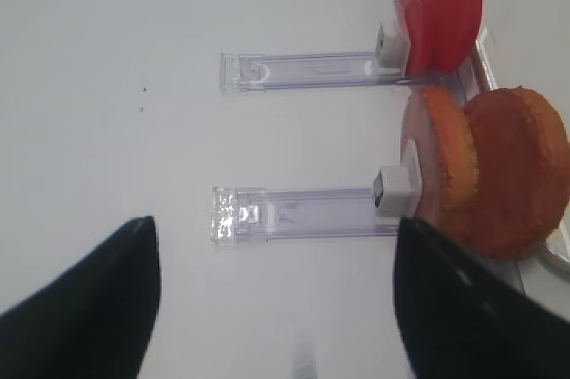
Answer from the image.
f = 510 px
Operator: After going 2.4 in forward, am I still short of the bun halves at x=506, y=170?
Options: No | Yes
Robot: Yes
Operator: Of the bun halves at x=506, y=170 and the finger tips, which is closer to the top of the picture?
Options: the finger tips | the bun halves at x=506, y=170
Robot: the bun halves at x=506, y=170
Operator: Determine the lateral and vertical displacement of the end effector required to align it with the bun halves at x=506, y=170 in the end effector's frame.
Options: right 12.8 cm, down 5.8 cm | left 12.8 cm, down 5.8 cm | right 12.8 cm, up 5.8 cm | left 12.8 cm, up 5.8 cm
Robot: right 12.8 cm, down 5.8 cm
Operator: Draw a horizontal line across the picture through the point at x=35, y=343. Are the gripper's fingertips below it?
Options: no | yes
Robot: no
